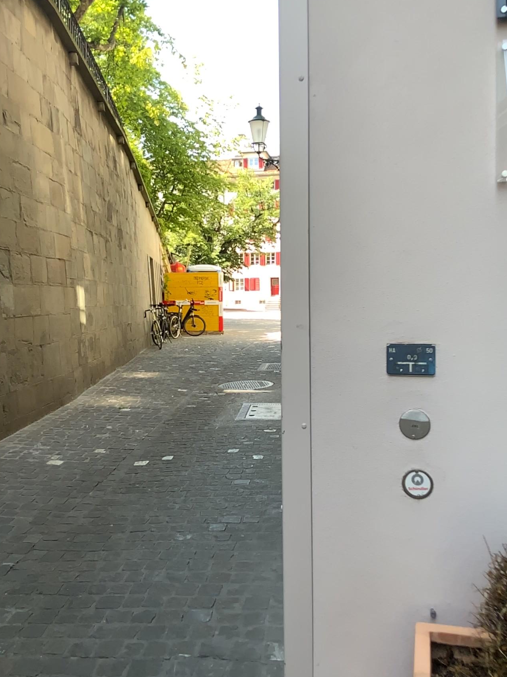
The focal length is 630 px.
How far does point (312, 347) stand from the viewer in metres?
1.54

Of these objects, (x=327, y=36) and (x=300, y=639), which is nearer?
(x=327, y=36)

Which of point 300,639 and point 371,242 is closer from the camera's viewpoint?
point 371,242

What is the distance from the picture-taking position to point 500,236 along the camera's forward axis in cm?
141

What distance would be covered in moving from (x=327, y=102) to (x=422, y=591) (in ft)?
3.88

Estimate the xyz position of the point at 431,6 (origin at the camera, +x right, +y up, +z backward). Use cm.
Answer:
(40, 74, -142)

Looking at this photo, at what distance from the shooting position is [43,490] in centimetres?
404

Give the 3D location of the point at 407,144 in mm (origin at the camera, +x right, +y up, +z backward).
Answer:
(354, 446, -1453)

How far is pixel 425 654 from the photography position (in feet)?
4.19

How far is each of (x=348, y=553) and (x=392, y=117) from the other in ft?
3.41

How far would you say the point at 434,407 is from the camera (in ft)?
4.85

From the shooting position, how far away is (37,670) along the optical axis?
2.21 meters

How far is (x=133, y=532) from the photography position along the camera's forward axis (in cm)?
333

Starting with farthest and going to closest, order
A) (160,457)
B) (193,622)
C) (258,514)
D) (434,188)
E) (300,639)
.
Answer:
(160,457)
(258,514)
(193,622)
(300,639)
(434,188)

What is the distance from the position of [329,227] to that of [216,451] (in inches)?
139

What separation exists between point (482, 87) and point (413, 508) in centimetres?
97

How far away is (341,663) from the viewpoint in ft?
5.16

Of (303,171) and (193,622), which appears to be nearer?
(303,171)

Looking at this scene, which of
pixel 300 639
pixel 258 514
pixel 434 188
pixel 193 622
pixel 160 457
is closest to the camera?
pixel 434 188

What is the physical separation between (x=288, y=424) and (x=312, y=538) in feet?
0.93

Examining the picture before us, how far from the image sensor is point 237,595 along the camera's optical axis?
8.55ft

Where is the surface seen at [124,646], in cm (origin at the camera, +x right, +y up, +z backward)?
(-47, -111, -231)

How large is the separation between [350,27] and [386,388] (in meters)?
0.85
